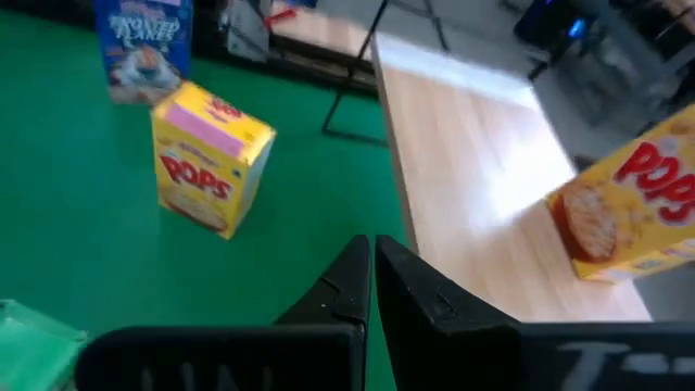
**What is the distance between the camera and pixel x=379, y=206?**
414mm

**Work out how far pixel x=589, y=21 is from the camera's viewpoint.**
2559mm

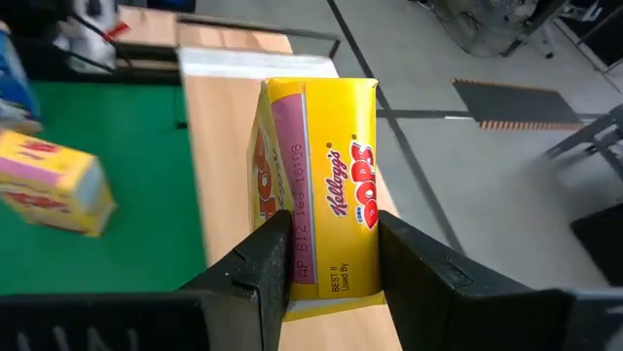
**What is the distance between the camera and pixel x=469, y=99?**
2362mm

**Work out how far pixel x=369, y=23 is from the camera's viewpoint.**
2474mm

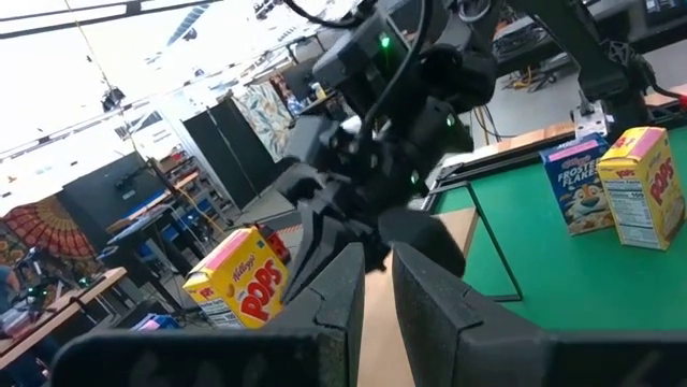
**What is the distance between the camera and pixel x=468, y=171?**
809mm

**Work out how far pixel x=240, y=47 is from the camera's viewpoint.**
5152mm

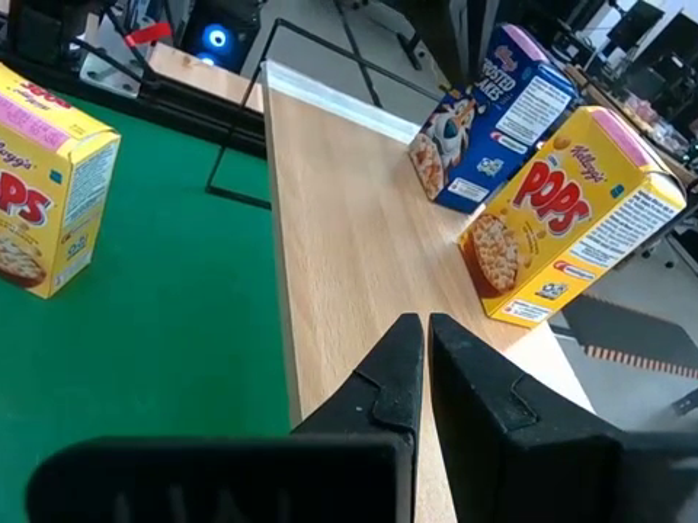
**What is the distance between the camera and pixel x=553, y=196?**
270mm

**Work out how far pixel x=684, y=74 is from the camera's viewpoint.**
3063mm

